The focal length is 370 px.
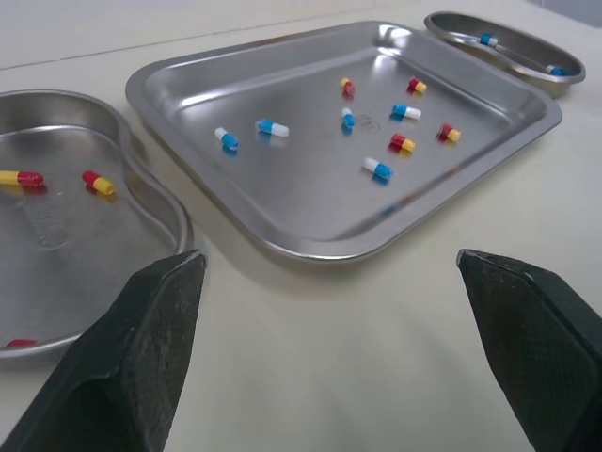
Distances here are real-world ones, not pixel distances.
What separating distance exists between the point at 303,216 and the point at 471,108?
0.22 metres

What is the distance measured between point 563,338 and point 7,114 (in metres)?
0.28

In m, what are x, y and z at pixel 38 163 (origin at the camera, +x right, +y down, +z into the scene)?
(-0.151, -0.037, 0.209)

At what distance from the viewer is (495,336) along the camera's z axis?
3.36 inches

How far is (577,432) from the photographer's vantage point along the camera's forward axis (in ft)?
0.20

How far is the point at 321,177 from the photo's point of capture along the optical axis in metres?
0.24

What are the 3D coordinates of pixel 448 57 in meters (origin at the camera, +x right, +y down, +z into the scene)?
(0.141, -0.166, 0.357)

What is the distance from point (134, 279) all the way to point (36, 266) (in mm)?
128

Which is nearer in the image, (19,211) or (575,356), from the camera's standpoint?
(575,356)

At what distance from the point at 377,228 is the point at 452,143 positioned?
15.2 cm

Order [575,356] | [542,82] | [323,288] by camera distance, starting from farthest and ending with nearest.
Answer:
[542,82]
[323,288]
[575,356]

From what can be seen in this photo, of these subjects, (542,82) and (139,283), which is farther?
(542,82)

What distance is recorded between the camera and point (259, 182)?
22.7 centimetres

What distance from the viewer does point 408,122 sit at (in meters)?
0.30

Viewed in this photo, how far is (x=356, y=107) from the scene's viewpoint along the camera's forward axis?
0.31 metres

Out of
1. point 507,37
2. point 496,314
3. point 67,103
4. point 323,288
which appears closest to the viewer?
point 496,314

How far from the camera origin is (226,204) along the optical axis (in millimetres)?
174

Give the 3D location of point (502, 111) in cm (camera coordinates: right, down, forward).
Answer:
(18.0, -10.6, 33.2)

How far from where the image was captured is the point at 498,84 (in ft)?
1.09

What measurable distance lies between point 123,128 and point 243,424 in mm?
164

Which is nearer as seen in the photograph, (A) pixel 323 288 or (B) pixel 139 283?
(B) pixel 139 283

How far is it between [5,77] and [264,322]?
268 millimetres

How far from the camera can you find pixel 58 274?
16.7 centimetres
